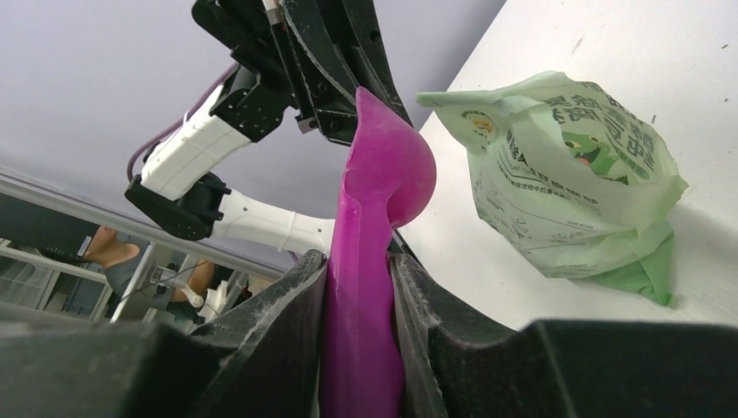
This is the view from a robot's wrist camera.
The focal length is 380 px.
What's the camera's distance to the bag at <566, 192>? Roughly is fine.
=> approximately 29 centimeters
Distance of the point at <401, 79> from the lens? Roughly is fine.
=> approximately 84 centimeters
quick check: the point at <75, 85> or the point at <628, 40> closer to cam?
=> the point at <628, 40>
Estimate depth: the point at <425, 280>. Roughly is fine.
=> approximately 11 centimeters
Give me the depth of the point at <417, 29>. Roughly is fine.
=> approximately 80 centimeters
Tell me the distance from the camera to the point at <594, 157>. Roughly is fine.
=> approximately 26 centimeters
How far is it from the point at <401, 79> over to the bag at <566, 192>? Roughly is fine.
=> approximately 62 centimeters
